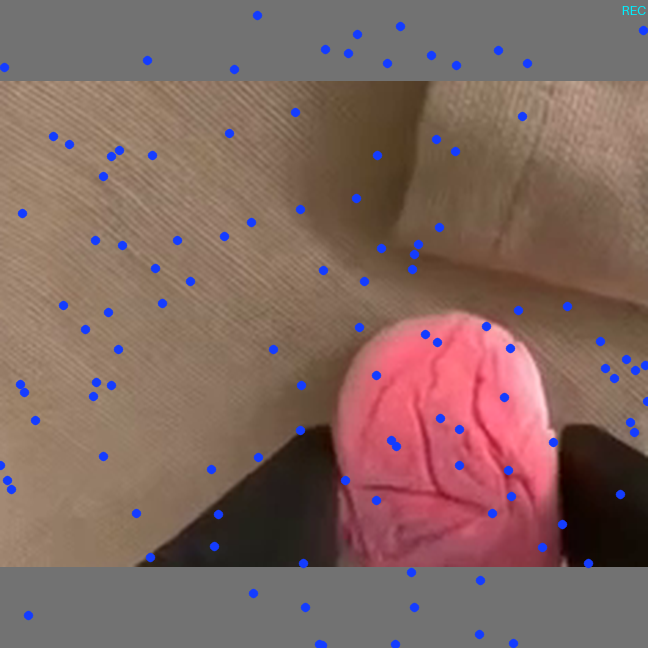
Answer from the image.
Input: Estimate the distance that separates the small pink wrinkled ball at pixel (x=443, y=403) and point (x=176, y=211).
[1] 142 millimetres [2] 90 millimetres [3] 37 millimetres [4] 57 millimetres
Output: 3
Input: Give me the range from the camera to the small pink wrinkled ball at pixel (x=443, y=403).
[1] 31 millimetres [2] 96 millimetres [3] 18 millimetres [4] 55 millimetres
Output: 2
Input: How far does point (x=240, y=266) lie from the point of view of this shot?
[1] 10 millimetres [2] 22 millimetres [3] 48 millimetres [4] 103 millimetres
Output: 4
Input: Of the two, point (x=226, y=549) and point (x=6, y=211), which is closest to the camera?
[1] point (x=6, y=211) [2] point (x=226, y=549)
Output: 2
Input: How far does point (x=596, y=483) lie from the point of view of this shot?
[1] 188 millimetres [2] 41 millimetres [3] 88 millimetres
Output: 3
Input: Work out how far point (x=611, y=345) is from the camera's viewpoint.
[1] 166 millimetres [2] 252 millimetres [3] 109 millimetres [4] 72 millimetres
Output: 3
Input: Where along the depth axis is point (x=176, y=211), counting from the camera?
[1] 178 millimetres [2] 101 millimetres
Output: 2
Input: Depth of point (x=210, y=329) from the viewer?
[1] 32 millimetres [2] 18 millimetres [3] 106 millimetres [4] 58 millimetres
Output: 3
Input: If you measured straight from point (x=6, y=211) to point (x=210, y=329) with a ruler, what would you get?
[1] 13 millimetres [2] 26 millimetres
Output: 2
